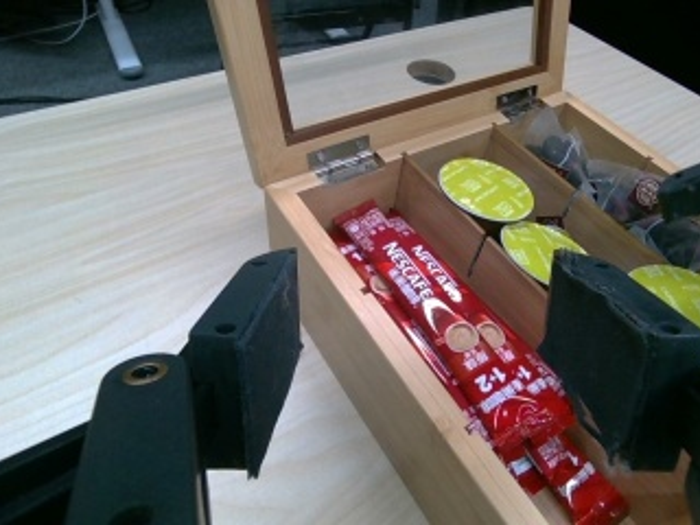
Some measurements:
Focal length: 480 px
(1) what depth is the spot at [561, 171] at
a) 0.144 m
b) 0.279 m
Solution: b
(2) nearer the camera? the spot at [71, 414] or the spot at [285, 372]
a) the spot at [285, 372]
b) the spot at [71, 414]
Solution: a
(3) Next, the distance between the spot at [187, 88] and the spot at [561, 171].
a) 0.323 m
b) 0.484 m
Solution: a
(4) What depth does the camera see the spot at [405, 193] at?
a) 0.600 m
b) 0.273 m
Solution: b
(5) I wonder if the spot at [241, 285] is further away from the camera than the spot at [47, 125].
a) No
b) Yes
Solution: a
